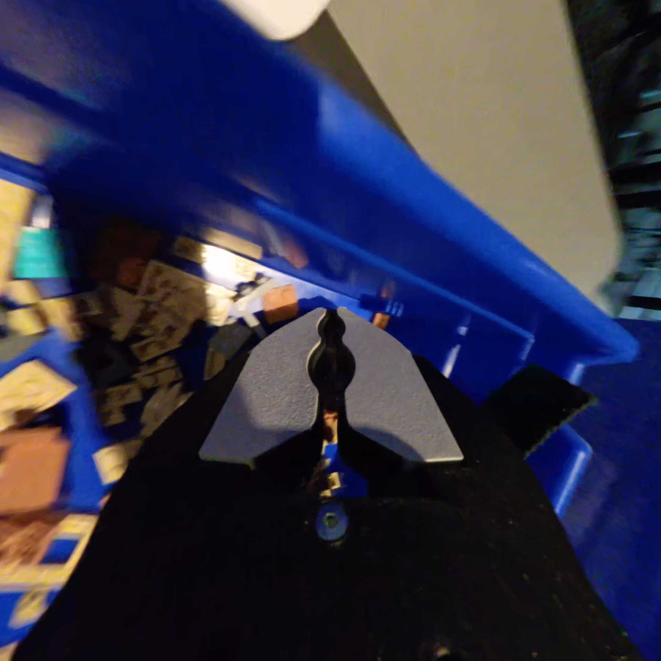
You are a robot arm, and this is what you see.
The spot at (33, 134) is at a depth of 0.056 meters.
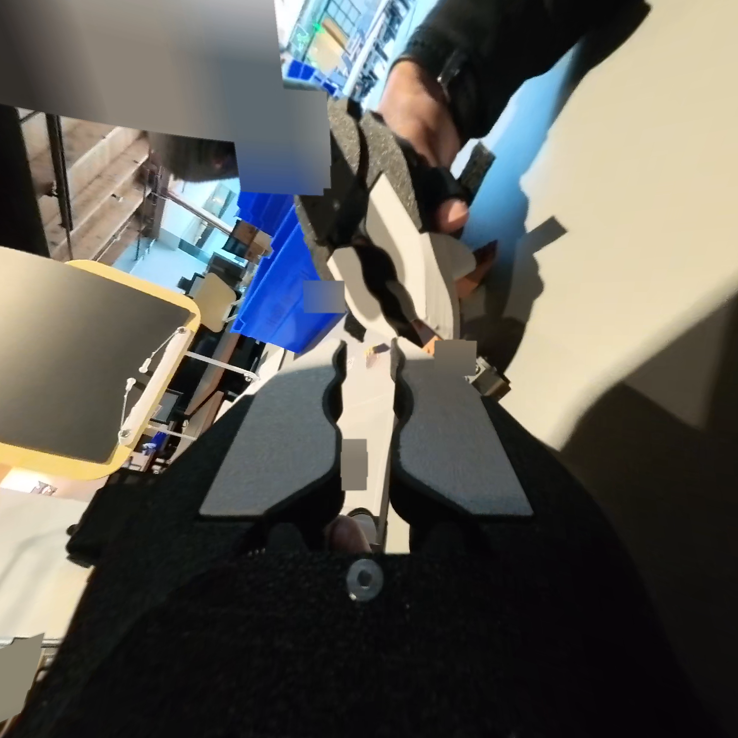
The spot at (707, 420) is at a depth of 0.098 meters.
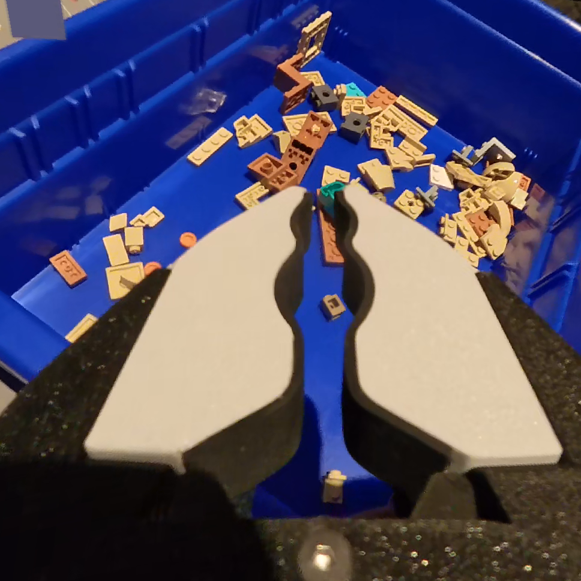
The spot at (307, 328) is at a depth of 0.241 meters.
